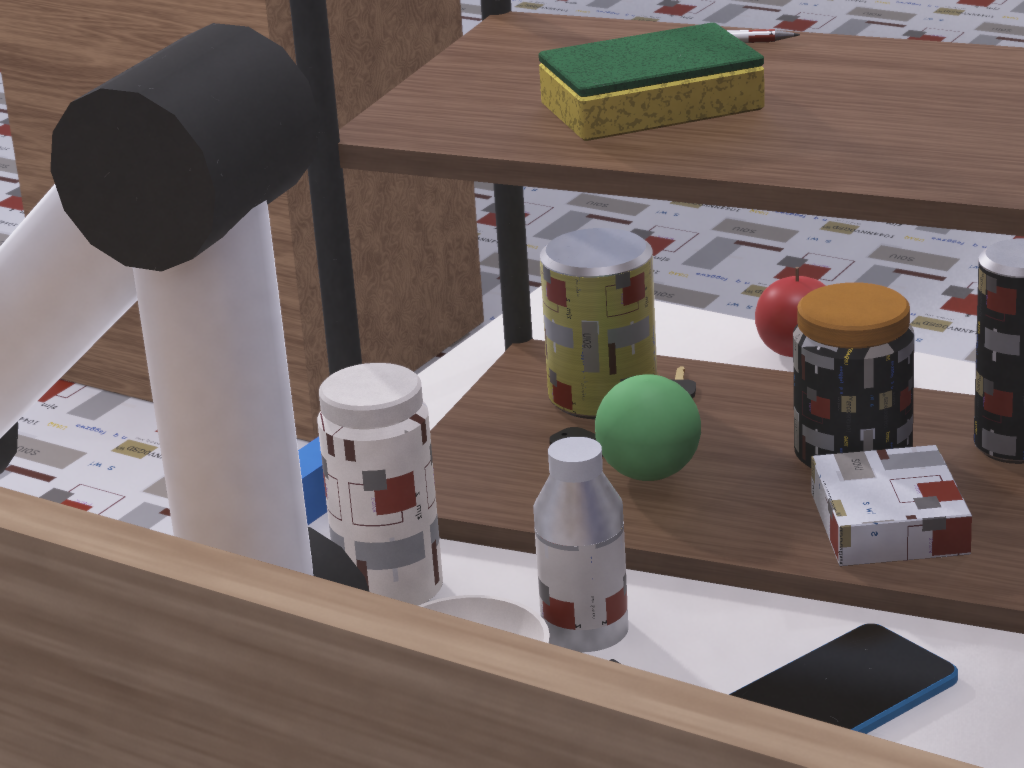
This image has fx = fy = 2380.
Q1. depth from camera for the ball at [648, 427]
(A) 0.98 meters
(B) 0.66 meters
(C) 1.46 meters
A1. C

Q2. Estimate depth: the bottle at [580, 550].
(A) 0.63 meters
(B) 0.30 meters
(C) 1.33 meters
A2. C

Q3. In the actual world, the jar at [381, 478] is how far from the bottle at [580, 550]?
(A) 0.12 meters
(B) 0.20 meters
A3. A

